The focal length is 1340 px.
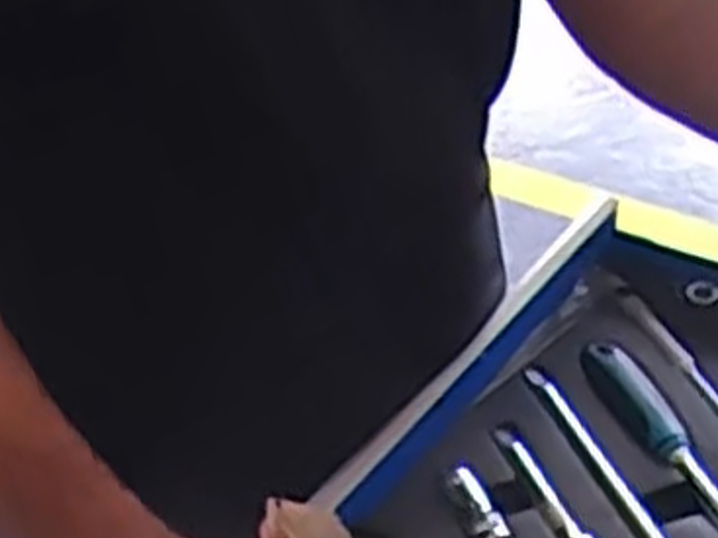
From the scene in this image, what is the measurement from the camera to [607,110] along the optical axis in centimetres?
254.4

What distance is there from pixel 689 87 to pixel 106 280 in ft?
1.106

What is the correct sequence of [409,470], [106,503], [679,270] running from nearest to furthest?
[106,503] → [409,470] → [679,270]

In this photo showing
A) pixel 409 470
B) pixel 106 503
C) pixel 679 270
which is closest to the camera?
pixel 106 503

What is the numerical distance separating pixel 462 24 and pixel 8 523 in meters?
0.335

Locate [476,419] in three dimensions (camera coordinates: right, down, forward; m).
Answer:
(0.068, 0.087, 0.771)

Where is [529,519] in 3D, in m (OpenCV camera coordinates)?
(0.090, 0.133, 0.704)

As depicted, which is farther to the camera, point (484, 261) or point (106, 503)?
point (484, 261)

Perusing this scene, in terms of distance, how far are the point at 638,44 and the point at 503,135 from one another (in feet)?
5.698

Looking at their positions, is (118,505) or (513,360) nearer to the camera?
(118,505)

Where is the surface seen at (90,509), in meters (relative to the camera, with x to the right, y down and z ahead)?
(-0.124, 0.111, 0.619)

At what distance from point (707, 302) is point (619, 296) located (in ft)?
0.182

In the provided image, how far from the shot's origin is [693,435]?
74.0cm

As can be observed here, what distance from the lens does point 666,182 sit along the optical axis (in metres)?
2.411

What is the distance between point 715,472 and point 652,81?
0.218 m

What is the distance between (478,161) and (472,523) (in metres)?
0.202

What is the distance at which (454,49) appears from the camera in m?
0.704

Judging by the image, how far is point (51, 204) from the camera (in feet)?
2.248

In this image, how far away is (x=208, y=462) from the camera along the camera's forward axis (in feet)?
2.817

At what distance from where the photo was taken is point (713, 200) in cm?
236.8

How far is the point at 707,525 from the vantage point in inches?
27.33

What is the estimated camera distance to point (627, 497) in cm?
71.0
